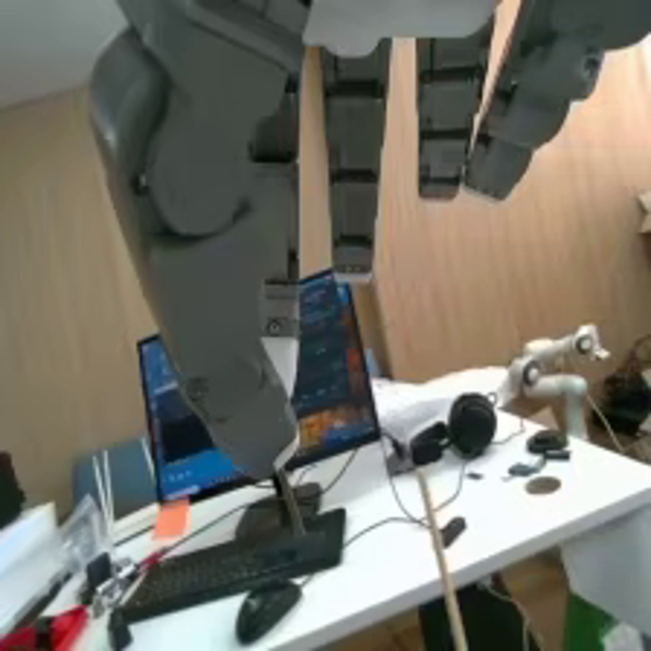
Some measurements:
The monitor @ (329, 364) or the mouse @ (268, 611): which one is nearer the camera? the mouse
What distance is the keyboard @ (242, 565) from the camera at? 76.1 centimetres
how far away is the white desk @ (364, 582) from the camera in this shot 62.2 centimetres
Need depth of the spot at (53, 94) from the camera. 264.5 centimetres
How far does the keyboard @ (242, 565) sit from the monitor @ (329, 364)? 37.2 centimetres
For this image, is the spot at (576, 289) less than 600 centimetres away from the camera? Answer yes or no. yes
